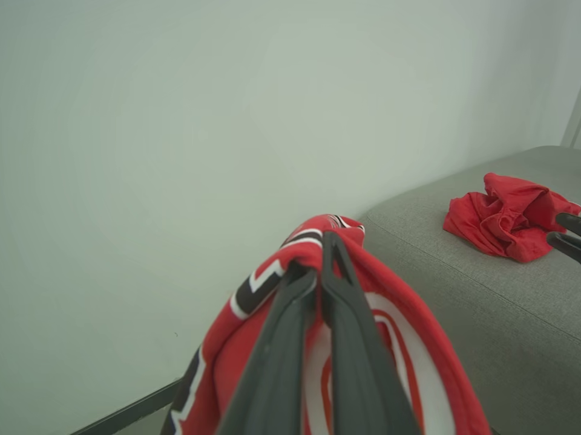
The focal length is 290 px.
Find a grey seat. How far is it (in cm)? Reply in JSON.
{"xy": [568, 354], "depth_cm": 37.1}
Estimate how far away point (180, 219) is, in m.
0.463
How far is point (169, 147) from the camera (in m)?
0.409
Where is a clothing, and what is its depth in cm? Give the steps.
Pixel: (501, 219)
Endpoints: (489, 254), (530, 181)
Span in the image = √((530 − 489)² + (254 − 181)²) = 84 px
True span ≈ 12.8 cm
Depth = focal length × true span / span in the image = 290 × 12.8 / 84 = 44.2 cm
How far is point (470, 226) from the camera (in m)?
0.494
